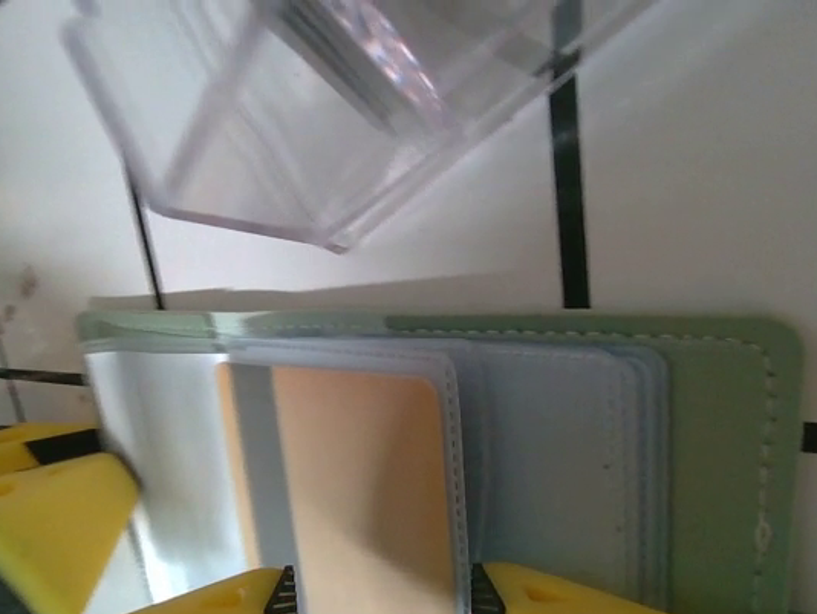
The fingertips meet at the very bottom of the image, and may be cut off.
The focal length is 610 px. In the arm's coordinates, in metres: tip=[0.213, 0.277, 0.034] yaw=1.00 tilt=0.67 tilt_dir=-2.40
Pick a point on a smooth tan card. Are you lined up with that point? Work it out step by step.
Smooth tan card: at (369, 521)
Where the gripper would land if lowered vertically: (417, 566)
Offset right in the image ~ -0.010 m
Offset up in the image ~ 0.006 m
Image right, in the arm's axes = (cos(yaw), sin(yaw)) = (cos(1.00), sin(1.00)) = (0.540, 0.841)
Image up, in the arm's axes = (-sin(yaw), cos(yaw)) = (-0.841, 0.540)
Move = offset right * image right + offset up * image up = -0.010 * (0.540, 0.841) + 0.006 * (-0.841, 0.540) = (-0.010, -0.005) m
Target = tip + move = (0.213, 0.277) + (-0.010, -0.005) = (0.203, 0.272) m
Length of the move = sqrt((-0.010)**2 + (-0.005)**2) = 0.011 m
Lined up (within 0.02 m)? 0.011 < 0.02, so yes
